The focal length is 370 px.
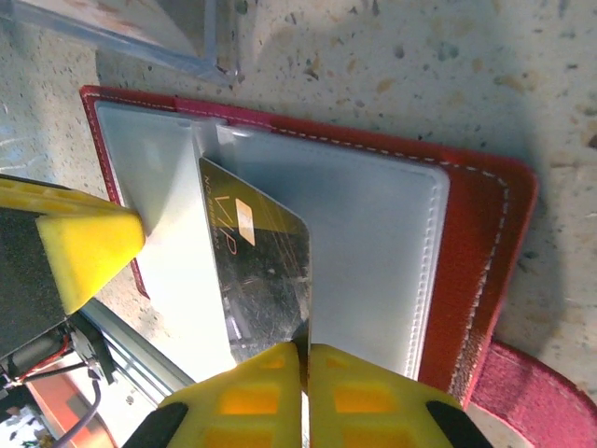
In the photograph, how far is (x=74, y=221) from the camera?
118 millimetres

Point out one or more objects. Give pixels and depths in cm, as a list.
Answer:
- dark red card holder [485, 232]: 6.5 cm

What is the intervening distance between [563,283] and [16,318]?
146 millimetres

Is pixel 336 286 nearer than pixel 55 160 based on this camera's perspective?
Yes

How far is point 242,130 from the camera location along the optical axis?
0.091m

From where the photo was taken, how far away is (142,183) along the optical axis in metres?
0.132

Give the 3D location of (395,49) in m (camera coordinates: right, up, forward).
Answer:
(0.018, 0.033, 0.068)

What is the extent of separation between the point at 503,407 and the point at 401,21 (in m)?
0.085

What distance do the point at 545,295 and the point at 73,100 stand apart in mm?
190

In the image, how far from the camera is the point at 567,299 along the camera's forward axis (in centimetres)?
6.6

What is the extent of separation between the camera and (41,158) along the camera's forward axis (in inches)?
8.95

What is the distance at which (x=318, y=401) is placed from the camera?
6.3 cm

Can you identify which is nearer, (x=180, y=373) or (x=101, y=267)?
(x=101, y=267)

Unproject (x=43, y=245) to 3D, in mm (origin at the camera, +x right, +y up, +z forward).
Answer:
(-79, -6, 112)

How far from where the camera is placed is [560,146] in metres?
0.058

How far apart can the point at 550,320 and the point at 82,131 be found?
0.193 m

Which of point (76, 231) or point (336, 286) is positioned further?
point (76, 231)

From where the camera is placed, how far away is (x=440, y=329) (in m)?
0.078
